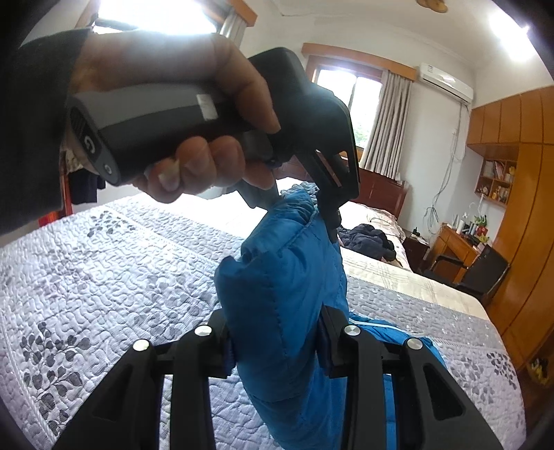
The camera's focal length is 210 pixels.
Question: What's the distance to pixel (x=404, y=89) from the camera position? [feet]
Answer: 6.3 feet

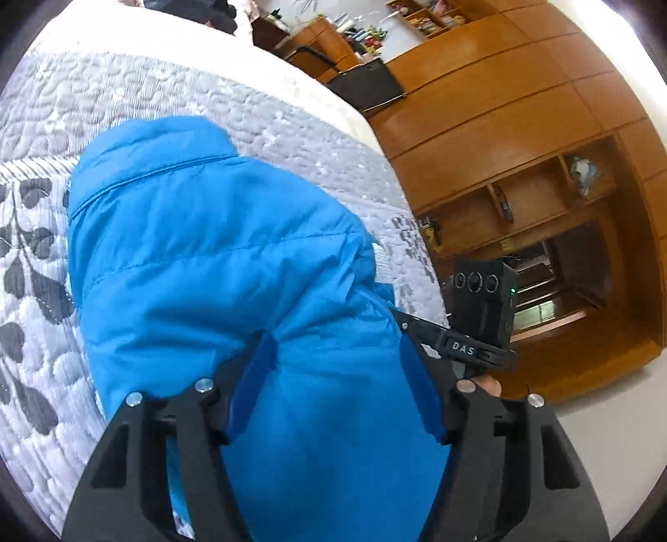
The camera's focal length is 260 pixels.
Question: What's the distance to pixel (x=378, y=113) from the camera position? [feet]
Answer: 4.7 feet

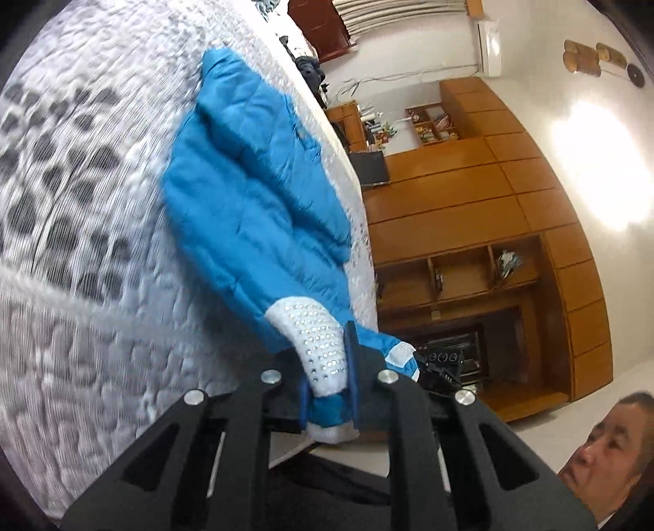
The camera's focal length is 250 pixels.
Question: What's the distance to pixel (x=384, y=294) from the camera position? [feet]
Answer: 7.2 feet

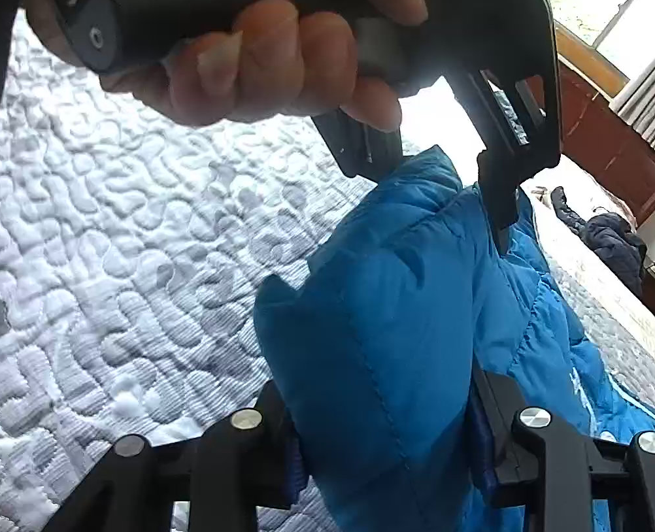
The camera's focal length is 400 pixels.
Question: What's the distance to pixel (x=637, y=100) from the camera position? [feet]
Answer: 6.0 feet

